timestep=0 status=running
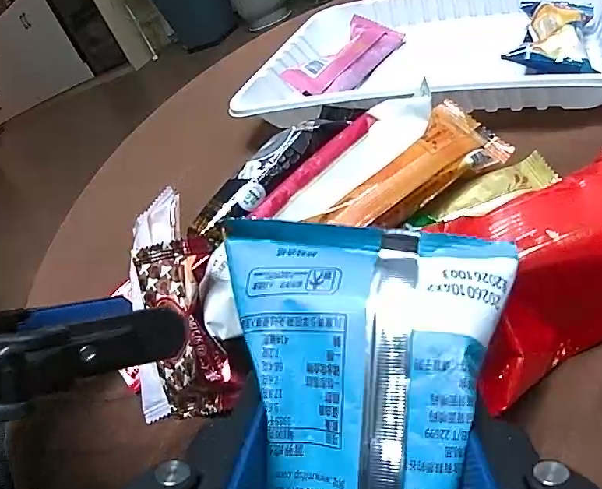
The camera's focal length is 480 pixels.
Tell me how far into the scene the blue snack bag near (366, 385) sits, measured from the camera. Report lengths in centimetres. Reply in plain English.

The estimated depth of the blue snack bag near (366, 385) from the camera is 9 centimeters.

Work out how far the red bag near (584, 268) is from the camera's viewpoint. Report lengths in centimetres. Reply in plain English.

Measured from the camera, the red bag near (584, 268) is 13 centimeters away.

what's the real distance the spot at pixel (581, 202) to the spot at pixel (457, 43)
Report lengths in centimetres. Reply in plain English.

Measured point to point, the spot at pixel (581, 202) and the spot at pixel (457, 43) are 25 centimeters apart.

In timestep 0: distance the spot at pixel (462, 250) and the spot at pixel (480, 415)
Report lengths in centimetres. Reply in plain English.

Taking depth into account, the spot at pixel (462, 250) and the spot at pixel (480, 415) are 4 centimeters apart.

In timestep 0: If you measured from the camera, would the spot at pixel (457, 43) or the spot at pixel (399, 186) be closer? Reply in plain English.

Of the spot at pixel (457, 43) and the spot at pixel (399, 186), the lower depth value goes to the spot at pixel (399, 186).

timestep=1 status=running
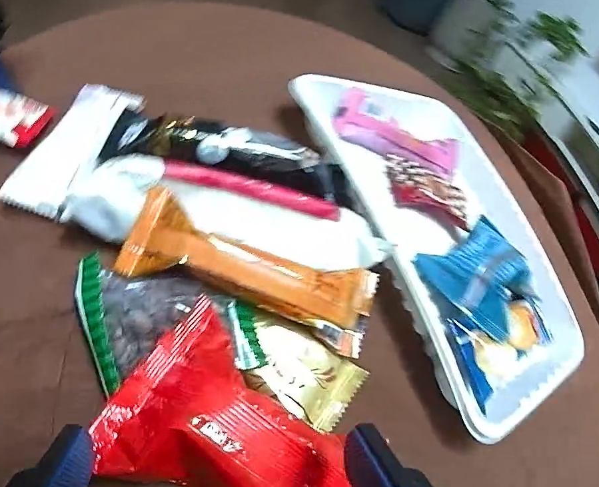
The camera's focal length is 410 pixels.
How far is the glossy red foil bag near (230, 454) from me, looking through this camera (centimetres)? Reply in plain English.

Measured from the camera, the glossy red foil bag near (230, 454) is 12 centimeters away.

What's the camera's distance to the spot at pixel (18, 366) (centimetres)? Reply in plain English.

The z-distance from the camera to the spot at pixel (18, 366) is 13 centimeters.

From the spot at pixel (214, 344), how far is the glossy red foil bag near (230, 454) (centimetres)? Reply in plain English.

The actual distance between the spot at pixel (214, 344) and the glossy red foil bag near (230, 454) is close to 4 centimeters.

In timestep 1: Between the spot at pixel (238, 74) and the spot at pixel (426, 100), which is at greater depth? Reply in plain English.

When the spot at pixel (238, 74) and the spot at pixel (426, 100) are compared by camera distance, the farther is the spot at pixel (426, 100).

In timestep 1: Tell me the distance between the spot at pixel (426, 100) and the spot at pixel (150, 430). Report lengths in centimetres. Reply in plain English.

The 3D distance between the spot at pixel (426, 100) and the spot at pixel (150, 430) comes to 37 centimeters.

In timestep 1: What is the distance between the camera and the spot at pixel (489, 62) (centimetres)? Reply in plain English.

The range from the camera to the spot at pixel (489, 62) is 181 centimeters.

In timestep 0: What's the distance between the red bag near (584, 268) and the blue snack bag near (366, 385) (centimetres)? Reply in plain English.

The distance separating the red bag near (584, 268) and the blue snack bag near (366, 385) is roughly 8 centimeters.

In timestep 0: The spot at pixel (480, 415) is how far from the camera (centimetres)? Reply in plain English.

The spot at pixel (480, 415) appears at a camera distance of 9 centimeters.

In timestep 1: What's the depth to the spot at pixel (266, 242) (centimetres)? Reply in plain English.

The spot at pixel (266, 242) lies at roughly 18 centimeters from the camera.

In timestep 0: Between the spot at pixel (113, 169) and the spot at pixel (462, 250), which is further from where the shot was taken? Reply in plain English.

Between the spot at pixel (462, 250) and the spot at pixel (113, 169), the object deeper in the scene is the spot at pixel (113, 169).

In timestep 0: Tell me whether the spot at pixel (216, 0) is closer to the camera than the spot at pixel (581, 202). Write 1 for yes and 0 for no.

0

